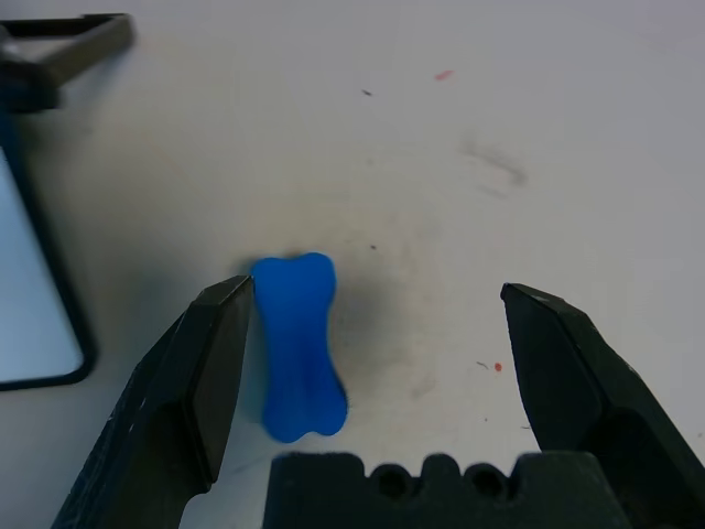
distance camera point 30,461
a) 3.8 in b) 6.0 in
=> b) 6.0 in
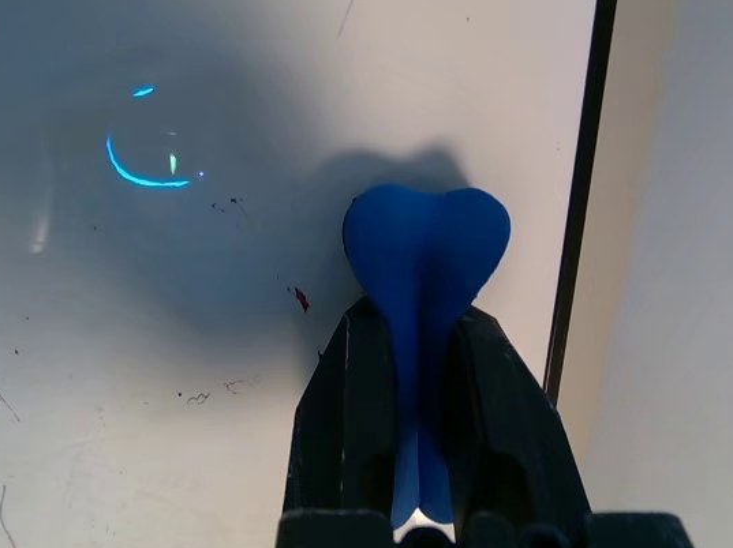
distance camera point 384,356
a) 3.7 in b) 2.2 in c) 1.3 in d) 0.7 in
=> a) 3.7 in
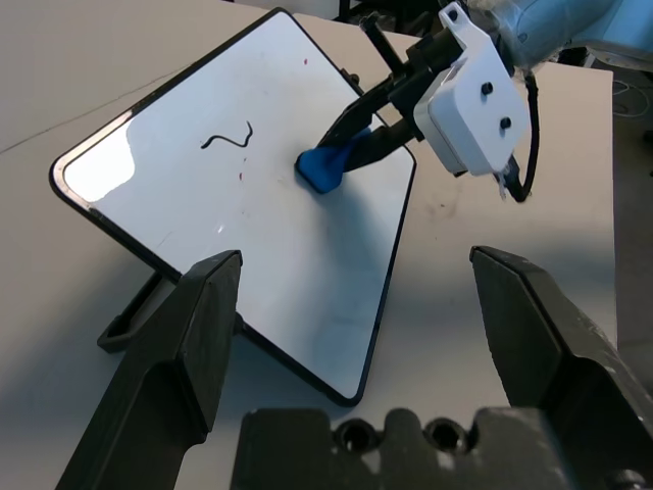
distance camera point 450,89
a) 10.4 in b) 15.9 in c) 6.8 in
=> c) 6.8 in
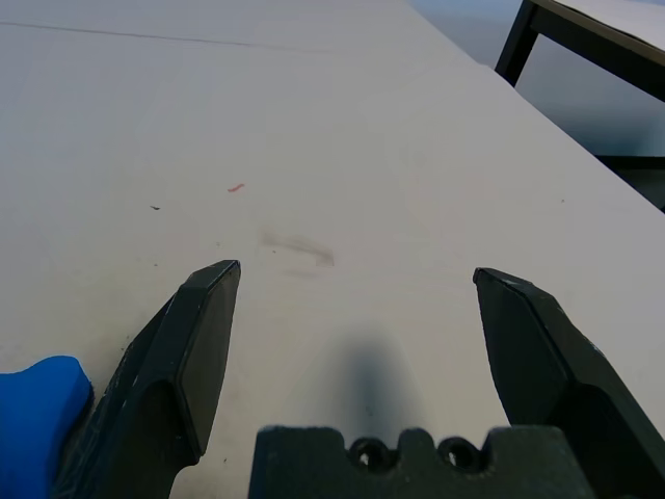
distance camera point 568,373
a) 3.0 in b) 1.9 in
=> a) 3.0 in
